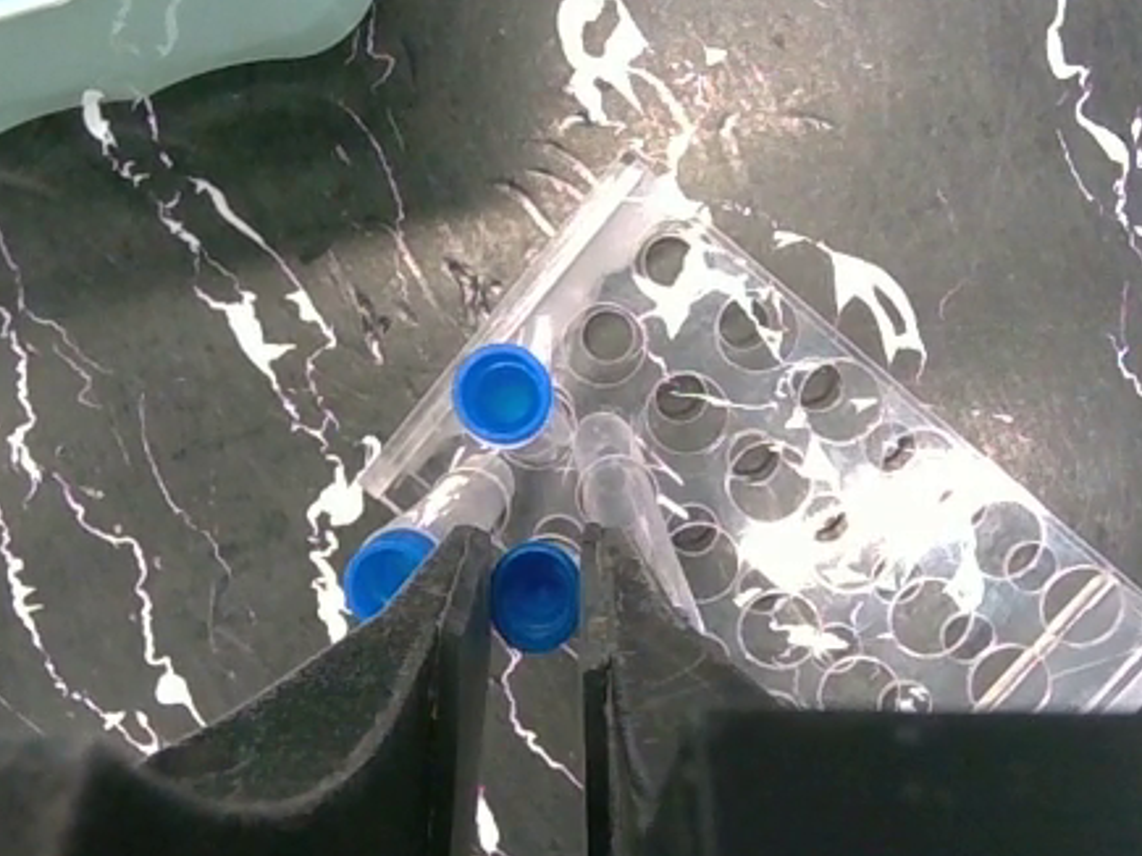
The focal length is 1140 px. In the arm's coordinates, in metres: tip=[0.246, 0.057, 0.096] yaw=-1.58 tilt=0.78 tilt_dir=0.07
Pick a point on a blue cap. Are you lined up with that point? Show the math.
Blue cap: at (531, 578)
Where the gripper would land if it went straight down: (532, 553)
Offset right in the picture ≈ 0.001 m
Offset up in the picture ≈ -0.002 m
Picture right, in the arm's axes = (cos(yaw), sin(yaw)) = (cos(-1.58), sin(-1.58)) = (-0.009, -1.000)
Picture up, in the arm's axes = (-sin(yaw), cos(yaw)) = (1.000, -0.009)
Move = offset right × picture right + offset up × picture up = 0.001 × (-0.009, -1.000) + (-0.002) × (1.000, -0.009) = (-0.002, -0.001) m
Goal = tip + move = (0.246, 0.057) + (-0.002, -0.001) = (0.244, 0.056) m
Distance to move = √((-0.002)² + (-0.001)²) = 0.002 m
Lined up (within 0.02 m)? 0.002 < 0.02, so yes
